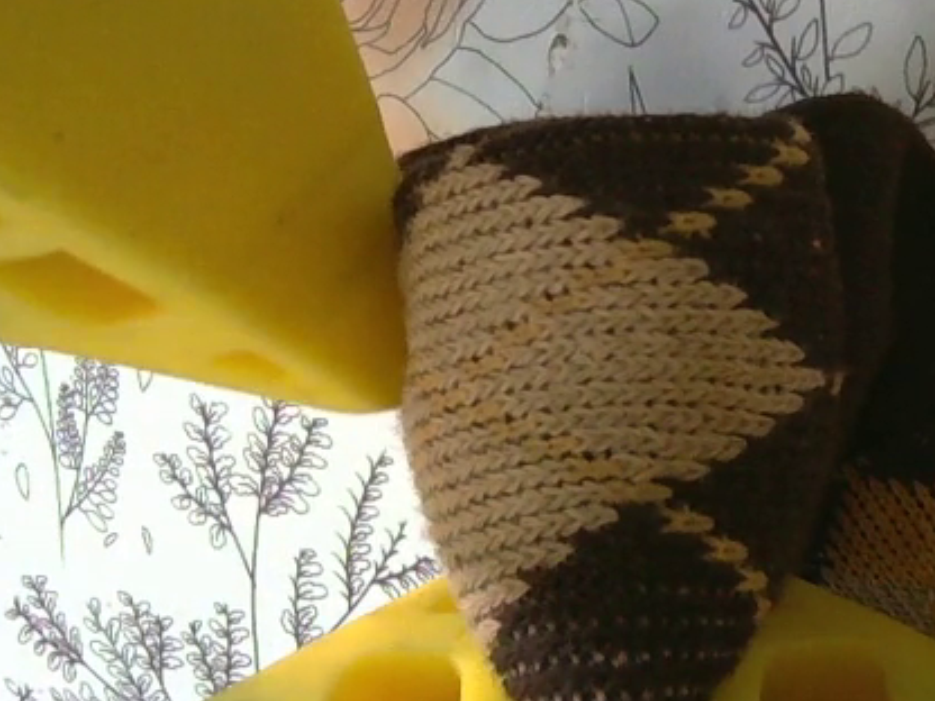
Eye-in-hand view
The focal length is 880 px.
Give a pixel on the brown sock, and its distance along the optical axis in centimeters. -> 614,387, 6 cm
